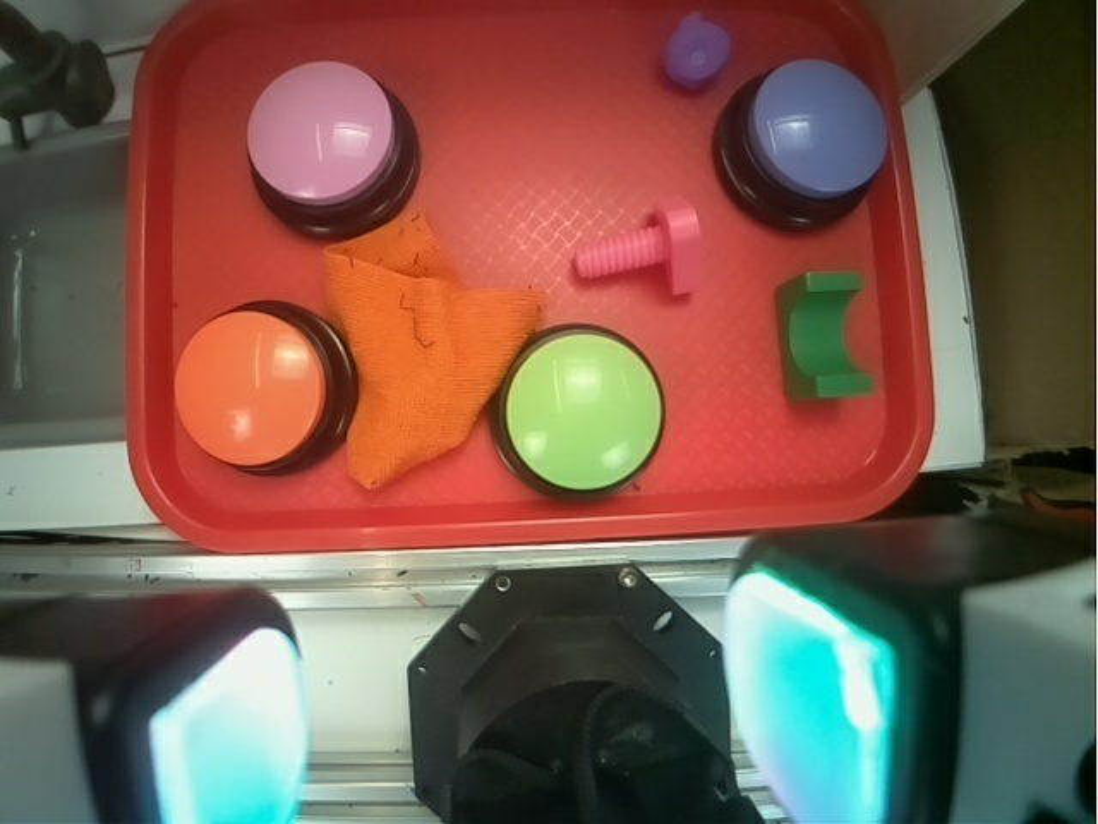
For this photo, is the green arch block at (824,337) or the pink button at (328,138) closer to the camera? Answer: the pink button
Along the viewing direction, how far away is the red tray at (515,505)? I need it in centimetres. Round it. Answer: 27 cm
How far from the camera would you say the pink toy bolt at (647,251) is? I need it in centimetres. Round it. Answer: 26 cm
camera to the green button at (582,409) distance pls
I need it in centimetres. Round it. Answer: 25 cm
